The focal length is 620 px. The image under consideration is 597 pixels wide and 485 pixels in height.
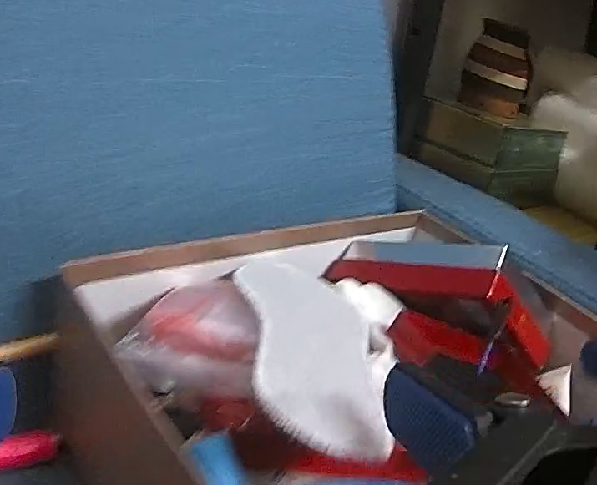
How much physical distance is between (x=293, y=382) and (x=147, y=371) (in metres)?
0.063

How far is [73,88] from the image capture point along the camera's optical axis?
318 millimetres

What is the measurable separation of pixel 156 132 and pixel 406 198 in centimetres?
24.0

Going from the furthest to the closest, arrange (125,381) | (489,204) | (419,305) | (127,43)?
(489,204) > (419,305) > (127,43) > (125,381)

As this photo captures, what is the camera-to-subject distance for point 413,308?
1.274 ft

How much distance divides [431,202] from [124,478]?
0.338m

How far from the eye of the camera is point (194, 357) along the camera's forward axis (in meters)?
0.257

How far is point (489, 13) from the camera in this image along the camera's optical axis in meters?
0.735

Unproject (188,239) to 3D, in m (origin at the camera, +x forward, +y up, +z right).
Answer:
(0.383, 0.001, -0.069)

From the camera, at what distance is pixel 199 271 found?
357mm

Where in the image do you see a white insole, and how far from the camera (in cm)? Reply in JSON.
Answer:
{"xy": [311, 362], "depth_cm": 25.4}

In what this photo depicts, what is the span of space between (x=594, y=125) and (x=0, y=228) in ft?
2.324

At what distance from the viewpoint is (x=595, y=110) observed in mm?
744

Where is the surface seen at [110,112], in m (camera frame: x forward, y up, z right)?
(0.336, 0.074, -0.106)

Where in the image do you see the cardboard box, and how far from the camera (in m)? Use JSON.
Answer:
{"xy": [107, 404], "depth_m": 0.268}

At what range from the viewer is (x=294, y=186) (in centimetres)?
44.0

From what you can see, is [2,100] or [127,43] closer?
[2,100]

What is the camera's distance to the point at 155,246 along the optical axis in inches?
14.46

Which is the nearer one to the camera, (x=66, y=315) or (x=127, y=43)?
(x=66, y=315)
